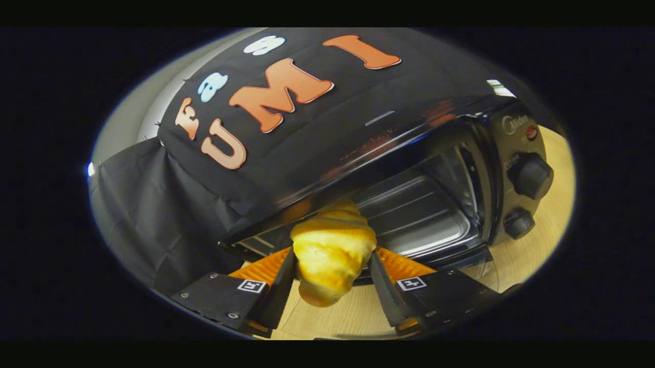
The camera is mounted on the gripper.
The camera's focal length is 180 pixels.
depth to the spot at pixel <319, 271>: 0.117m
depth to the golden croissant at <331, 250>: 0.117m
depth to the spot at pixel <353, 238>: 0.118m
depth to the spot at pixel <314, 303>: 0.119m
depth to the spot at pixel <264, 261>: 0.118m
